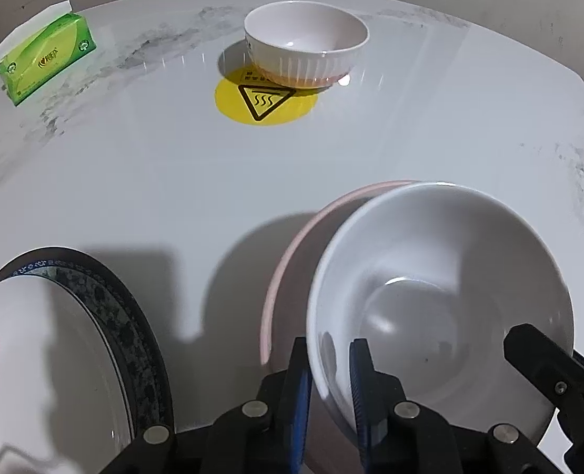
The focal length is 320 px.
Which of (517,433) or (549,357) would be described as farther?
(549,357)

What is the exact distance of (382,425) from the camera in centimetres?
6.6

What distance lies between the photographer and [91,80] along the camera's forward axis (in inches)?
11.70

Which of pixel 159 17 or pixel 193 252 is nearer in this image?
pixel 193 252

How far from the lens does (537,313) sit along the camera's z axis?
0.378ft

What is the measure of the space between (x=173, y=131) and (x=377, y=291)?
0.218m

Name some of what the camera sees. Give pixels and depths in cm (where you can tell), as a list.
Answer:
- green tissue box (46,54)
- dark patterned plate (124,318): 16.7 cm
- marble table (441,107): 30.2 cm
- larger pink bowl (294,265): 13.2 cm
- ribbed white-and-pink bowl (306,41): 30.5 cm
- yellow hot-surface sticker (264,103): 28.0 cm

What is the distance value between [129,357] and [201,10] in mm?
453

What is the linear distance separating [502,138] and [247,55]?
0.977ft

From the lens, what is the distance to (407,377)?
148 mm

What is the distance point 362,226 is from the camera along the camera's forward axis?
0.403 feet

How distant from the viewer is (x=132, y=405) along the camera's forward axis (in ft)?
0.464

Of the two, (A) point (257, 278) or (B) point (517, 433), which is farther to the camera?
(A) point (257, 278)

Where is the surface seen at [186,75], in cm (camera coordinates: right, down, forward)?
(-11.4, -16.9, 29.6)

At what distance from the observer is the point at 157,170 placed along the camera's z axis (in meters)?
0.241

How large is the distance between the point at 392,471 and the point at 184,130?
27.8 cm

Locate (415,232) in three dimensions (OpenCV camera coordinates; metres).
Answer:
(0.056, -0.003, 0.139)

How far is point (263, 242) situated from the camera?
21.9cm
